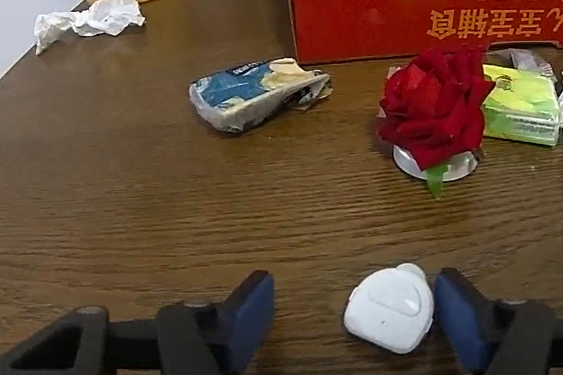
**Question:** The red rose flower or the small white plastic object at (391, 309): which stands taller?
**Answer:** It's the red rose flower.

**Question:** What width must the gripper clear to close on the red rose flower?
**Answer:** Close to 44 mm.

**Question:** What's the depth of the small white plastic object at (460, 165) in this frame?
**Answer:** It's about 214 mm away.

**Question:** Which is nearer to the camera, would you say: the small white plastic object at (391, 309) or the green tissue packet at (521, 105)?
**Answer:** The small white plastic object.

